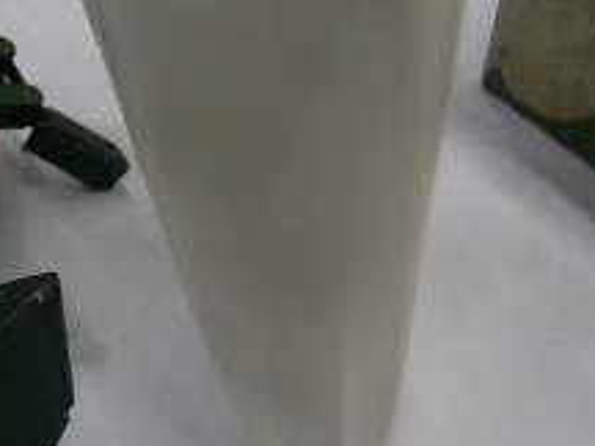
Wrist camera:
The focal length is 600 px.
Find the depth of point column 161, row 317. Give it in centimeters.
=> From the viewpoint of this photo, point column 161, row 317 is 22.8 cm away.
Tell me the distance from the viewpoint to point column 81, row 31. Give it in centimeters.
=> From the viewpoint of this photo, point column 81, row 31 is 34.1 cm away.
which is deeper point column 117, row 254 or point column 84, row 417
=> Seen from the camera, of point column 117, row 254 and point column 84, row 417 the further one is point column 117, row 254.
What distance separates point column 4, row 406 from the camera in centimeters?
=> The distance from the camera to point column 4, row 406 is 6.9 cm.
camera to point column 530, row 196 distance pls
Give it in centimeters.
=> Point column 530, row 196 sits 25.3 cm from the camera.
How far off is point column 574, row 326 from whoever took this picture in centimeters?
=> Seen from the camera, point column 574, row 326 lies at a depth of 21.6 cm.
Roughly how far is point column 574, row 326 from point column 530, row 196 in the actual scene in centimeters?
=> In the real scene, point column 574, row 326 and point column 530, row 196 are separated by 6.1 cm, point to point.
